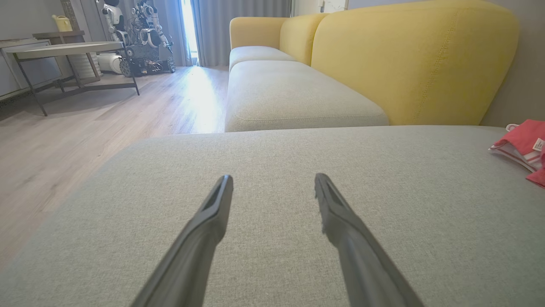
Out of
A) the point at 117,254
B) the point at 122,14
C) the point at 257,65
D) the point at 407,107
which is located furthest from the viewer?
the point at 122,14

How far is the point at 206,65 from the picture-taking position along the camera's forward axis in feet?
11.231

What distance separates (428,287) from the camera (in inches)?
7.57

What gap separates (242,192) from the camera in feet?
0.953

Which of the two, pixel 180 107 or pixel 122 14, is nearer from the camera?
pixel 180 107

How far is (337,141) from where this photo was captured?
0.419 m

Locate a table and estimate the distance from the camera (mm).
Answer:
(68,49), 1409 mm

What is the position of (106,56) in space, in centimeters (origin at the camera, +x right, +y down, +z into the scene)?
(-222.9, -143.2, 270.0)

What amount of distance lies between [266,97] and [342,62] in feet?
2.020

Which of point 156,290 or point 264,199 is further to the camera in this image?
point 264,199

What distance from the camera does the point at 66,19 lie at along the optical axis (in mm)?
2083

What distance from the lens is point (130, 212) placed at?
0.868 ft

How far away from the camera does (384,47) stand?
2.533ft

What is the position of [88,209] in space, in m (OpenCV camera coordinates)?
(-0.250, 0.065, 0.274)

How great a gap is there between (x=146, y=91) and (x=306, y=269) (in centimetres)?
244.9

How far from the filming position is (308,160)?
35.5 centimetres

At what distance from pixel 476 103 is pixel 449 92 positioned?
0.132 m

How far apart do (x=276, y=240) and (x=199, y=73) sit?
10.176 ft
